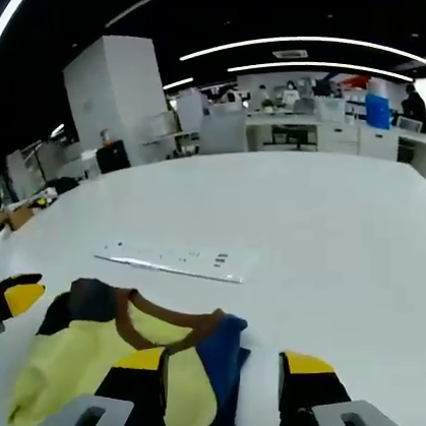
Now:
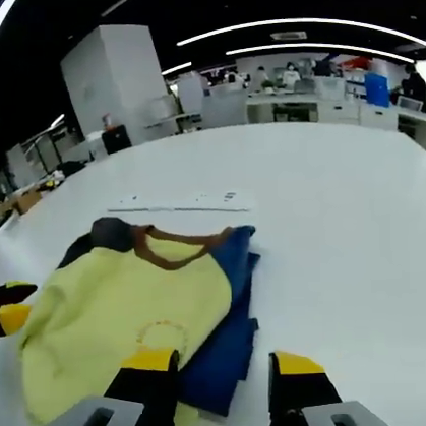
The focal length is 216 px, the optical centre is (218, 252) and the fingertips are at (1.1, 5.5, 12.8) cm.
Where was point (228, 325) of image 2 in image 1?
out of view
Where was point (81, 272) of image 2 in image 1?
[60, 353]
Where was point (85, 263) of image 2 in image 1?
[64, 341]
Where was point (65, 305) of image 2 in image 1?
[47, 389]
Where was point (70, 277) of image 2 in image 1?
[49, 357]
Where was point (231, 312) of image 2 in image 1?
[215, 420]
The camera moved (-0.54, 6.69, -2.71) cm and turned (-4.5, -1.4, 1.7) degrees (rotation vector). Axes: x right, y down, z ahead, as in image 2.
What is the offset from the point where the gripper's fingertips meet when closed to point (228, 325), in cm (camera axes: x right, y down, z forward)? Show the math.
Same point in image 1: out of view, so can't triangulate
Depth by eye ≈ 14.8 cm
Right of the camera ≈ 0.7 cm
Down from the camera ≈ 5.2 cm
Offset = (right, down, depth) − fingertips = (0.7, 5.2, 14.8) − (1.1, 5.5, 12.8) = (-0.4, -0.3, 2.0) cm
Would the fingertips close on that exact spot? no
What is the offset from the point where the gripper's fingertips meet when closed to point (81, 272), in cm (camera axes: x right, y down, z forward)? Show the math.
Same point in image 1: (60, 353)
Lens distortion: too large to triangulate
Depth by eye ≈ 18.9 cm
Right of the camera ≈ -14.0 cm
Down from the camera ≈ 2.0 cm
Offset = (right, down, depth) − fingertips = (-14.0, 2.0, 18.9) − (1.1, 5.5, 12.8) = (-15.1, -3.5, 6.1) cm
Would the fingertips close on that exact spot? no
